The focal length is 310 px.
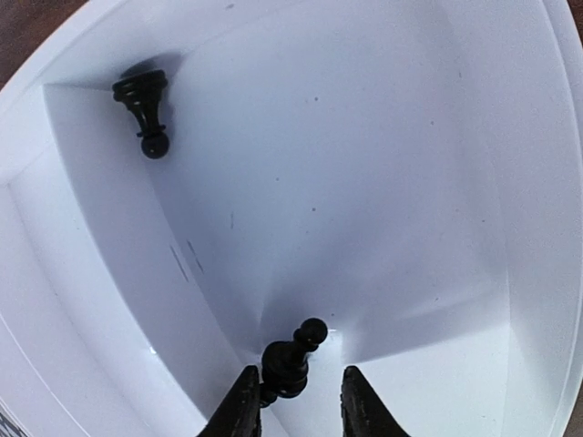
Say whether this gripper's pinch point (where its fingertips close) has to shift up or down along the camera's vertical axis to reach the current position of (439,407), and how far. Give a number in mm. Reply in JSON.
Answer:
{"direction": "down", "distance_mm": 26}

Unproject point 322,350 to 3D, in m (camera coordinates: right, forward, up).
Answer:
(0.009, 0.099, -0.046)

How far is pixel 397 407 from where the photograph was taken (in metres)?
0.104

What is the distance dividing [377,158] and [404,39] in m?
0.034

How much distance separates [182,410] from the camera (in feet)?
0.390

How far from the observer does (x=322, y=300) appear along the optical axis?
9.3 cm

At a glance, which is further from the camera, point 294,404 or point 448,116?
point 294,404

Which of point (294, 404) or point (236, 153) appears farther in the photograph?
point (294, 404)

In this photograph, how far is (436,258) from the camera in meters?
0.086

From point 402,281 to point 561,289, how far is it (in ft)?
0.220

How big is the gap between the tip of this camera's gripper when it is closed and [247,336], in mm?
24

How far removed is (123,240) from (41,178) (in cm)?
6.4

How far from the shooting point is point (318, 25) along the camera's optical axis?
0.234ft

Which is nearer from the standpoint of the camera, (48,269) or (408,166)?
(408,166)

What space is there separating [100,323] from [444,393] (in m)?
0.147

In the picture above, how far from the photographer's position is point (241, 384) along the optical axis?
0.078 m

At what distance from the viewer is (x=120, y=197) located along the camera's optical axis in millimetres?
74

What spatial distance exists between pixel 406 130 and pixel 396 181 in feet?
0.047

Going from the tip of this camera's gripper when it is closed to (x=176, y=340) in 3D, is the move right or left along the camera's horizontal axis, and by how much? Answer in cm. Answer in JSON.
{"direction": "left", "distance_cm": 3.6}

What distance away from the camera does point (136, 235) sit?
0.250 feet

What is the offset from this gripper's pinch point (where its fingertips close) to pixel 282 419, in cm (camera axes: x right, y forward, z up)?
(-0.7, 1.9, -3.1)

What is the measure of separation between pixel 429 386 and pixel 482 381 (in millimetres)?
24

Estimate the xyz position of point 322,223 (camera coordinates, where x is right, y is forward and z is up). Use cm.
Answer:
(0.7, 8.6, -0.2)

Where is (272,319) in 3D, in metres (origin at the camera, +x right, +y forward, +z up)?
(-0.008, 0.097, -0.034)

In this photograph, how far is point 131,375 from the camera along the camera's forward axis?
117mm
